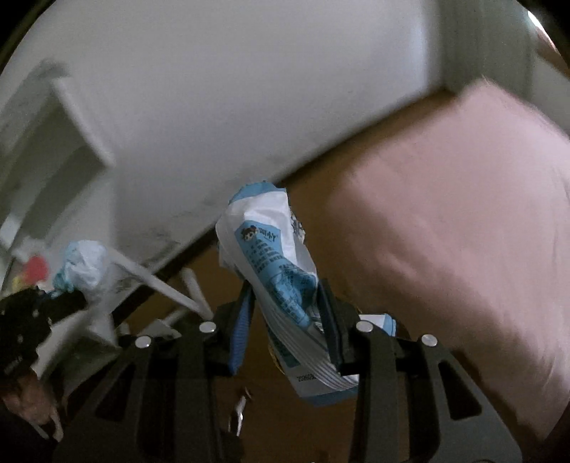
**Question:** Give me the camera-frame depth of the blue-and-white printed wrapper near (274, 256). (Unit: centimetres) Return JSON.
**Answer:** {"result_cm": 10.4}

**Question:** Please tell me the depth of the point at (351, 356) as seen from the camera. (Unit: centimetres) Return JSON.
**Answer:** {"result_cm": 6.4}

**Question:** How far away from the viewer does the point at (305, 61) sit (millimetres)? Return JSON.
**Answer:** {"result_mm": 743}

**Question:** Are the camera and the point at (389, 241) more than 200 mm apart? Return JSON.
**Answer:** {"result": true}

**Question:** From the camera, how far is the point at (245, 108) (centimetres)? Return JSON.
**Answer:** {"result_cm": 74.0}

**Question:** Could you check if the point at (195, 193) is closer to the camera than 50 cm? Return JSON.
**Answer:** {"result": false}

